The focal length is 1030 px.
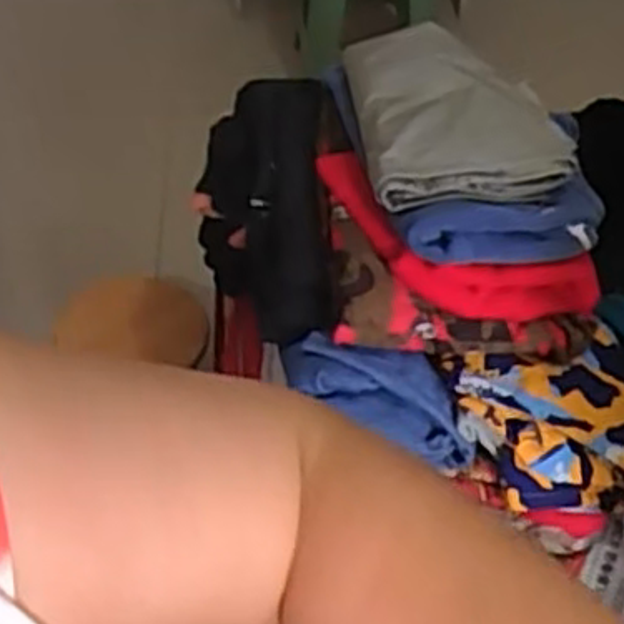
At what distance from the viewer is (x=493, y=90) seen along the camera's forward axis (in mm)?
1303

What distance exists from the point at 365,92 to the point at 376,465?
3.225ft

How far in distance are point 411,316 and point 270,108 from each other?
0.482 metres

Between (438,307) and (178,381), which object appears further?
(438,307)

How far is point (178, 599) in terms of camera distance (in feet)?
1.210

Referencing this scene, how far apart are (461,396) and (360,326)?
144 mm

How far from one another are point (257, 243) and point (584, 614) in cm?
111.2

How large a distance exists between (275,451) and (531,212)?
35.09 inches

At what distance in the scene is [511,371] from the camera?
1241mm

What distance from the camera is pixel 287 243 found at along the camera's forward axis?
1370 millimetres

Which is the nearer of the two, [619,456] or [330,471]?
[330,471]

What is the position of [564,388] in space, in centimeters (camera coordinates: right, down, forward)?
(30.4, 9.1, 124.4)

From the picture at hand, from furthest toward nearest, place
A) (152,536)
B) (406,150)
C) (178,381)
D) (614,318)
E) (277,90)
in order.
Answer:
(277,90) → (614,318) → (406,150) → (178,381) → (152,536)

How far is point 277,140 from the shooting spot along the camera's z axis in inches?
57.61

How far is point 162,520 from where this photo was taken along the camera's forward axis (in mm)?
350

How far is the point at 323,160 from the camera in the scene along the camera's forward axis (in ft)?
4.453

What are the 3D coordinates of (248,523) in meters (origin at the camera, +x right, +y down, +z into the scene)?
(-0.023, 0.076, 0.375)

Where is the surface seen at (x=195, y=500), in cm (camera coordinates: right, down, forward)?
(-4.0, 6.5, 36.1)

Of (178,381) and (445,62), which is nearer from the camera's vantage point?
(178,381)

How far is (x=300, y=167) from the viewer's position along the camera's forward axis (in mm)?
1398

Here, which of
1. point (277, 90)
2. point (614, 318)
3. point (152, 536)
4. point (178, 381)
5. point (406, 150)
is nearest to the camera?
point (152, 536)

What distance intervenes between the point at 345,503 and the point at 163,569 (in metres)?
0.075

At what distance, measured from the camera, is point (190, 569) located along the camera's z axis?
1.185 ft
